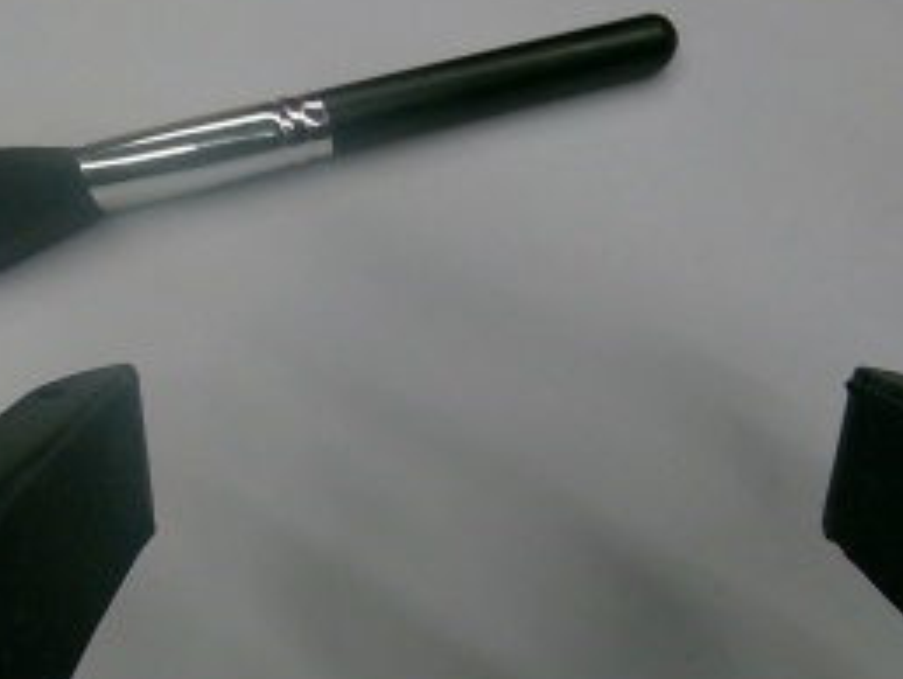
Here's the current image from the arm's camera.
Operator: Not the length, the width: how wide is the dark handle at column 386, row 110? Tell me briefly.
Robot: 1.1 cm
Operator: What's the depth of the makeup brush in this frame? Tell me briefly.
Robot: About 13.3 cm.
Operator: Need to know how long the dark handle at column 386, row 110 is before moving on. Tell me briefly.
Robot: Maybe 7.0 cm.
